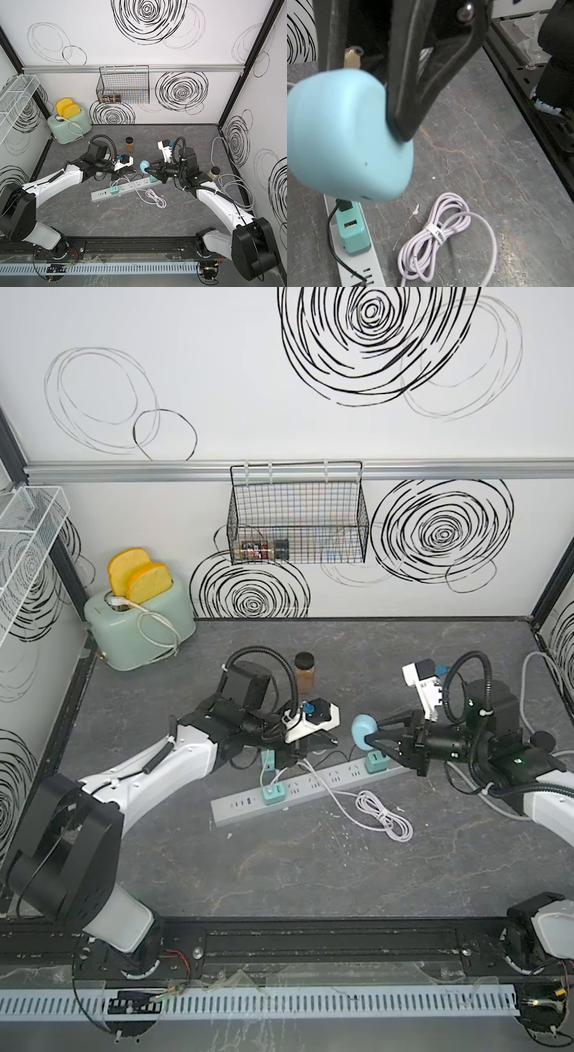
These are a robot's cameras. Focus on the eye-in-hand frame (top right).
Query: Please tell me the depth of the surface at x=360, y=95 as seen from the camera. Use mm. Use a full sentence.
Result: In this image, the depth of the surface at x=360, y=95 is roughly 66 mm.
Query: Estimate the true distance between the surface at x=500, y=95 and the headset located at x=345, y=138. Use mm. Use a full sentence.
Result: The real-world distance between the surface at x=500, y=95 and the headset located at x=345, y=138 is approximately 442 mm.
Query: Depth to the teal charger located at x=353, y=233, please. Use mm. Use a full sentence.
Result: The depth of the teal charger located at x=353, y=233 is 207 mm.
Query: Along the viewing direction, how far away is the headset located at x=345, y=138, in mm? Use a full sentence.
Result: The headset located at x=345, y=138 lies at roughly 60 mm from the camera.
